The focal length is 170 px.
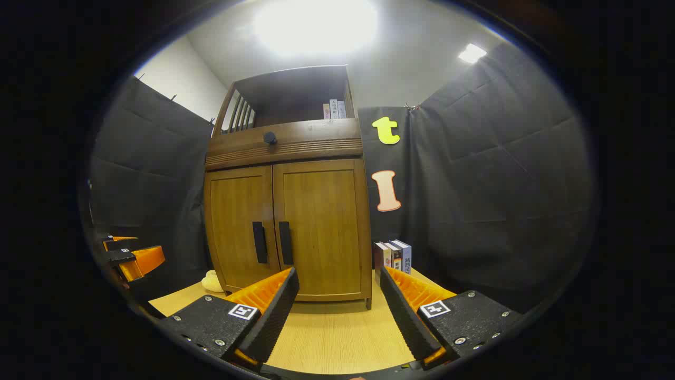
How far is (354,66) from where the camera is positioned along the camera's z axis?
135.9 centimetres

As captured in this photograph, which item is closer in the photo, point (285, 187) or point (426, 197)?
point (285, 187)

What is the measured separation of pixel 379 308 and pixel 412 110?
153.3cm

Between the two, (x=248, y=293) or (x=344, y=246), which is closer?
(x=248, y=293)

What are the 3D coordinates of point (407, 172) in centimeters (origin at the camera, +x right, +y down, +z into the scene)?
(51.0, -18.1, 116.2)

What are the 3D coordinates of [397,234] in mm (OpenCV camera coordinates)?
(424, 333, 1136)

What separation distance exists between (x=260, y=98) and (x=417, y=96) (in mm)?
1367

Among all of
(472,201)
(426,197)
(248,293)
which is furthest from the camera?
(426,197)

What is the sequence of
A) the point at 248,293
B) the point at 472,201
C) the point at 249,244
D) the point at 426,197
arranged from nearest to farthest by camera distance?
the point at 248,293 → the point at 249,244 → the point at 472,201 → the point at 426,197

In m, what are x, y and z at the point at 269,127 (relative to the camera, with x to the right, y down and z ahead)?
(-0.241, -0.263, 0.512)

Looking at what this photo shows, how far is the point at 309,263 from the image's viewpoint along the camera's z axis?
0.471 meters

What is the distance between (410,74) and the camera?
1.244 metres

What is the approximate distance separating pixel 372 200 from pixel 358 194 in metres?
0.718

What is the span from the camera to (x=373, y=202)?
1176 millimetres

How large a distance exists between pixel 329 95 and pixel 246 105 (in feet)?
1.598

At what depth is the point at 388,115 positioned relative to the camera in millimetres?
1245

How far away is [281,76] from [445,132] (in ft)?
3.251

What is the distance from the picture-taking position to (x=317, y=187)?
1.611ft

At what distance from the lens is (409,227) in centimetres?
112.9

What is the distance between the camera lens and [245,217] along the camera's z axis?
47.9 centimetres

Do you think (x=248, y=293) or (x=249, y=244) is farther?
(x=249, y=244)

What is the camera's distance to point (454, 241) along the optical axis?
733 millimetres

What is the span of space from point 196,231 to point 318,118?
4.050 ft
